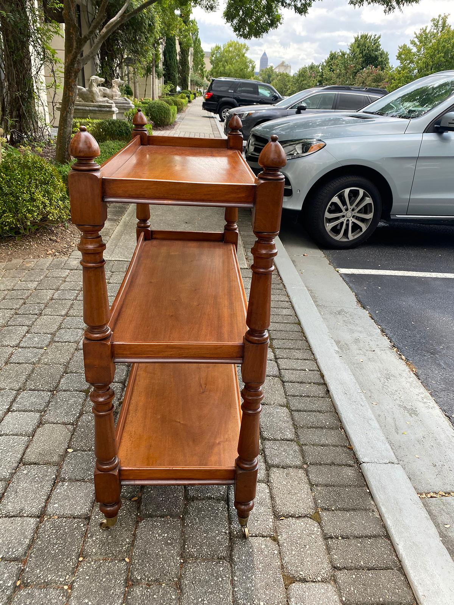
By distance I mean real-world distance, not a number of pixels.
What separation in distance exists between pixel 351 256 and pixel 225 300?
3615 millimetres

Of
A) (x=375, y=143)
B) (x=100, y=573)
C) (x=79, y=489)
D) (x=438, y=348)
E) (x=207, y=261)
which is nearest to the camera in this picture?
(x=100, y=573)

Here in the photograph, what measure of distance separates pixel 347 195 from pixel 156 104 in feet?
41.3

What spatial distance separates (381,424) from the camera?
2.68 metres

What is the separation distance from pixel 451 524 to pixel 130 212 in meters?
5.30

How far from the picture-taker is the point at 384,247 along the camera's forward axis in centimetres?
575

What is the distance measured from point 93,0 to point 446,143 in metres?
13.9

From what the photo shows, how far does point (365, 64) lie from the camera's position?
45.6 metres

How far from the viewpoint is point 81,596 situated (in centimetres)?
160

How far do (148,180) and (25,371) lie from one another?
200 cm

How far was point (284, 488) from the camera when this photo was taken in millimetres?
2121

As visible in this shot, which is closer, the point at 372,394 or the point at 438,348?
the point at 372,394

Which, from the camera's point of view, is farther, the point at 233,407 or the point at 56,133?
the point at 56,133

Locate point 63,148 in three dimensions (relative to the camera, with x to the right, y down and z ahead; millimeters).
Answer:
(-2547, -2394, 6699)

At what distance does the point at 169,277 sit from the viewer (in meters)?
2.41

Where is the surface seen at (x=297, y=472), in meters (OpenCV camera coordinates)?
(0.36, 0.88, 2.22)

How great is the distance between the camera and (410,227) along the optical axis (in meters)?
6.66

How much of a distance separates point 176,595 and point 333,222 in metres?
4.45

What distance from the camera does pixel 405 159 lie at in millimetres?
5023

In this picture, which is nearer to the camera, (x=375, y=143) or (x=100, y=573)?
(x=100, y=573)

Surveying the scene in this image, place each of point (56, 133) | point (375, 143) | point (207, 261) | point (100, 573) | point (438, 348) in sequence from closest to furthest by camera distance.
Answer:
point (100, 573)
point (207, 261)
point (438, 348)
point (375, 143)
point (56, 133)

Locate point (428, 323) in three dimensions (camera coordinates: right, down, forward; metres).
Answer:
(1.85, 0.20, 3.94)

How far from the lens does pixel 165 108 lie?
15867mm
